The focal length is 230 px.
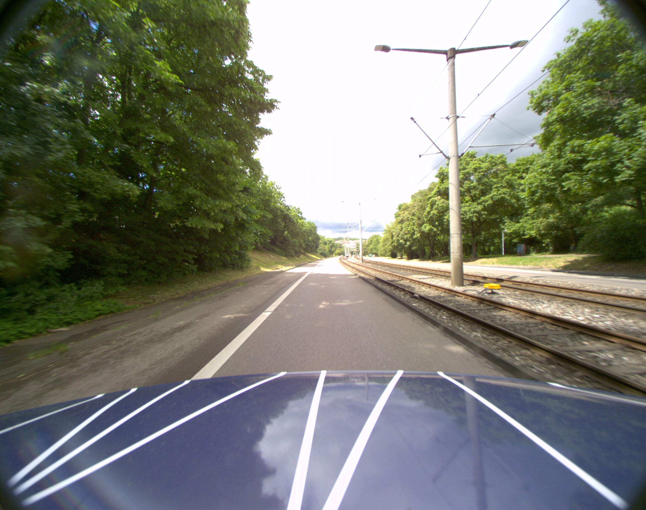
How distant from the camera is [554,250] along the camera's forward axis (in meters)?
30.4

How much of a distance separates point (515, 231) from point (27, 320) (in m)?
50.0

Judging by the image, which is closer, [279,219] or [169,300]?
[169,300]

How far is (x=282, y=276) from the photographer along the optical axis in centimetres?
1863

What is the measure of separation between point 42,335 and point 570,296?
14.3m

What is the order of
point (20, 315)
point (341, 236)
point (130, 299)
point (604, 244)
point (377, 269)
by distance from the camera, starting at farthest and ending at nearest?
point (341, 236), point (377, 269), point (604, 244), point (130, 299), point (20, 315)

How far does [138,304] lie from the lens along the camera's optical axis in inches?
301

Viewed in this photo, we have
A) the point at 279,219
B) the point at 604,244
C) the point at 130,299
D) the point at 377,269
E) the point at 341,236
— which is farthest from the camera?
the point at 341,236

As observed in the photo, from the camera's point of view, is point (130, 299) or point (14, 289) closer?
point (14, 289)

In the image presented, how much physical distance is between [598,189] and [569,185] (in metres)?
1.05

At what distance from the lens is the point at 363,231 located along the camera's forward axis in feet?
129

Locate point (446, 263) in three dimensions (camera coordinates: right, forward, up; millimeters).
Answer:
(15350, 28421, -761)

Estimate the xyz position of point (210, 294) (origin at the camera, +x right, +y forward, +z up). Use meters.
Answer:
(-5.05, 10.07, -1.65)

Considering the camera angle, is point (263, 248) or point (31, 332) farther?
point (263, 248)

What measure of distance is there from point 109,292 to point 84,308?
76.8 inches

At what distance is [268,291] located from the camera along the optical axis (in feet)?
36.2

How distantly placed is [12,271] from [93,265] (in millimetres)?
3446

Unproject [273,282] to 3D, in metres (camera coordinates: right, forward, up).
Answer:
(-3.33, 14.83, -1.63)

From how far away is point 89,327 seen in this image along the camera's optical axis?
5564 millimetres

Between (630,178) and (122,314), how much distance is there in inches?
700

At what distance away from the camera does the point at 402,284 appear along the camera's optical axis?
40.5ft

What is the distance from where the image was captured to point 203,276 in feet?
46.0

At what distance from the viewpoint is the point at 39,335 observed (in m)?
4.58
